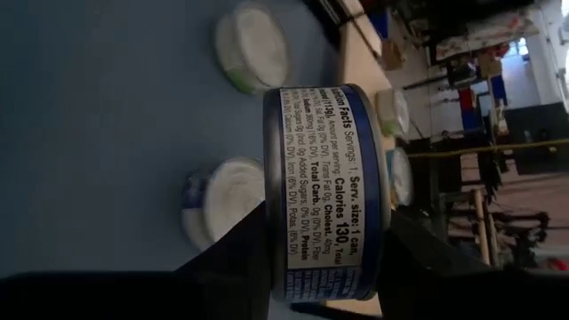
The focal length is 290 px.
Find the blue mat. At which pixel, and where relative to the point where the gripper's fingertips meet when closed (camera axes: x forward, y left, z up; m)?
(98, 133), offset (0.075, 0.132, 0.036)

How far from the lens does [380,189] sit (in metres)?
0.081

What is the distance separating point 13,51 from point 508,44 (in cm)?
575.2

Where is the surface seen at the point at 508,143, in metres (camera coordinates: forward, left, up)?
(2.469, -1.914, 0.157)

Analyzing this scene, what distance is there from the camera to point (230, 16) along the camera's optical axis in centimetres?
26.1

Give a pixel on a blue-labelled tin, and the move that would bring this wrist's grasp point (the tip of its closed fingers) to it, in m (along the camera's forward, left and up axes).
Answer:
(326, 192), offset (-0.029, -0.001, 0.010)

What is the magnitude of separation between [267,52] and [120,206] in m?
0.189

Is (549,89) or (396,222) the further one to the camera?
(549,89)

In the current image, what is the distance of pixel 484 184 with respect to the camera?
2.573m

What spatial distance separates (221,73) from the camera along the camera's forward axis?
0.275 metres

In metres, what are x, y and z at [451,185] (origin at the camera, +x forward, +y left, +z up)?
(2.673, -1.534, -0.220)

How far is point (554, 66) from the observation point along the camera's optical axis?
386.7cm

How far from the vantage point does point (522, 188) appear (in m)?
2.679

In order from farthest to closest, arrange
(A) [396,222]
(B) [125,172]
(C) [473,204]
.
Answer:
(C) [473,204]
(B) [125,172]
(A) [396,222]

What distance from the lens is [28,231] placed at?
0.498 feet

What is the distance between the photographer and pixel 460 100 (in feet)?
15.154

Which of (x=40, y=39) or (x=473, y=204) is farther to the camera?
(x=473, y=204)

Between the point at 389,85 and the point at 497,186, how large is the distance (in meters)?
2.642

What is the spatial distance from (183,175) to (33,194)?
0.305ft
